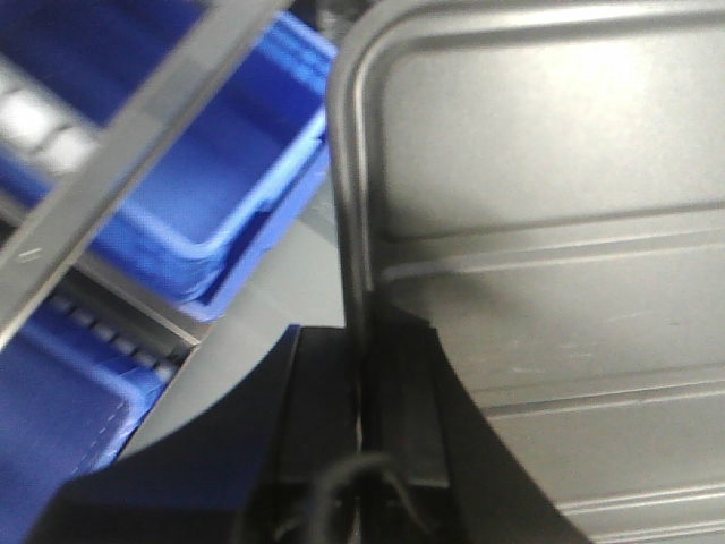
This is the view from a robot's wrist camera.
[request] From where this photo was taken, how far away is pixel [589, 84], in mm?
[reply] 105 mm or so.
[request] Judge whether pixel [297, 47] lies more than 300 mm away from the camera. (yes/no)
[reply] yes
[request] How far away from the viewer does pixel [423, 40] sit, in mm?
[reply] The camera is 97 mm from pixel [423, 40].
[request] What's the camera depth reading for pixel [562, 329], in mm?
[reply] Depth: 128 mm.
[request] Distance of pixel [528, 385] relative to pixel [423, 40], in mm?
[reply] ~85 mm
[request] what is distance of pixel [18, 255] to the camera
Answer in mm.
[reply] Roughly 331 mm from the viewpoint.
